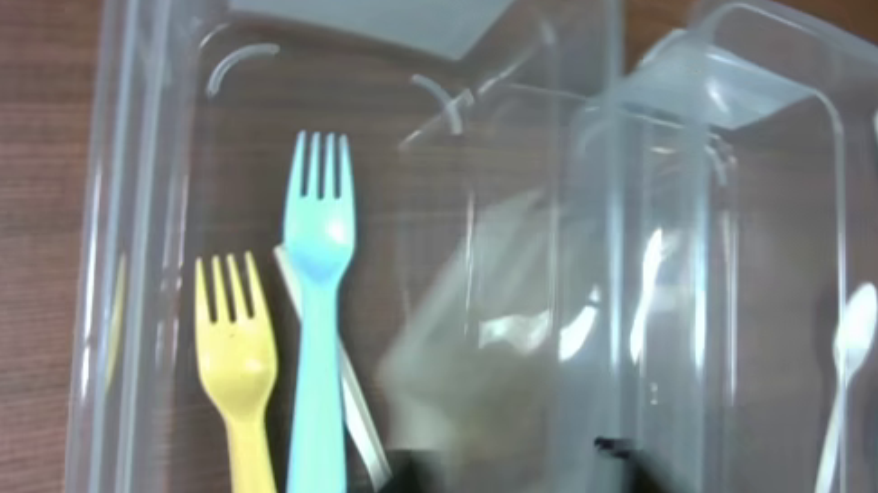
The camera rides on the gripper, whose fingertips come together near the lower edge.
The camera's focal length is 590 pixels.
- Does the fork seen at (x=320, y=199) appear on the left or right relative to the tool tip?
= left
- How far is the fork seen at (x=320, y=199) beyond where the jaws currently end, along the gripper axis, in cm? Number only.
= 14.2
